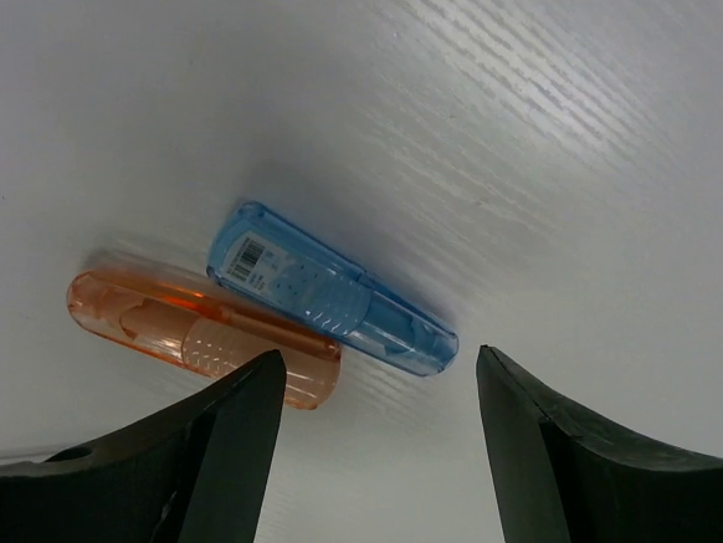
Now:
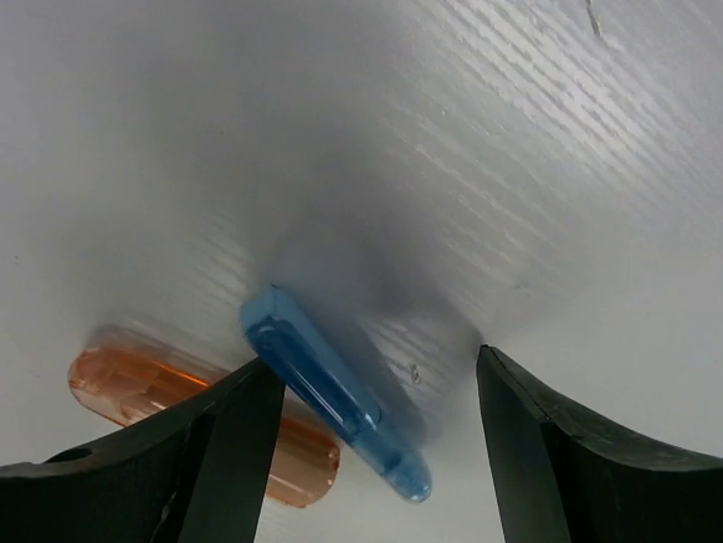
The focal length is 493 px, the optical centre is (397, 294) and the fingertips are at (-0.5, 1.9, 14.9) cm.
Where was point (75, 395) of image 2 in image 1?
[75, 319]
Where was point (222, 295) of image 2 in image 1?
[205, 210]
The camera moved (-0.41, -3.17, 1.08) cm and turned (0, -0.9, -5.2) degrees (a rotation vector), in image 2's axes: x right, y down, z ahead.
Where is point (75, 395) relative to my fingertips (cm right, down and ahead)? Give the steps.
In image 1: (75, 319)
Lens distortion: small
Without the rotation = (75, 319) rotated by (0, 0.9, 5.2) degrees = (85, 290)
Parallax in y = 290 - 395 = -105 px
Pixels from centre = 290 - 294 = -4 px
Depth = (focal length · move down - pixels from centre · move ahead) / parallax = (493 · (-3.17) - (-4) · 1.08) / (-105) = (-1562.81 - (-4.32)) / (-105) = -1558.49 / (-105) = 14.8 cm
Right of the camera ≈ -9.8 cm
Down from the camera ≈ 3.1 cm
From the fingertips = (right, down, depth) - fingertips = (-9.8, 3.1, 14.8) - (-0.5, 1.9, 14.9) = (-9.3, 1.2, -0.1) cm
Between the fingers? no
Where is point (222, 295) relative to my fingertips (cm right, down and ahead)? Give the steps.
In image 1: (205, 210)
Lens distortion: small
Without the rotation = (205, 210) rotated by (0, 0.9, 5.2) degrees = (222, 194)
Parallax in y = 194 - 295 = -101 px
Pixels from centre = 194 - 294 = -100 px
Depth = (focal length · move down - pixels from centre · move ahead) / parallax = (493 · (-3.17) - (-100) · 1.08) / (-101) = (-1562.81 - (-108)) / (-101) = -1454.81 / (-101) = 14.4 cm
Right of the camera = (x - centre x) · depth / focal length = (222 - 397) · 14.4 / 493 = -5.1 cm
Down from the camera = (y - centre y) · depth / focal length = (295 - 294) · 14.4 / 493 = 0.0 cm
From the fingertips = (right, down, depth) - fingertips = (-5.1, 0.0, 14.4) - (-0.5, 1.9, 14.9) = (-4.6, -1.9, -0.5) cm
Between the fingers? maybe
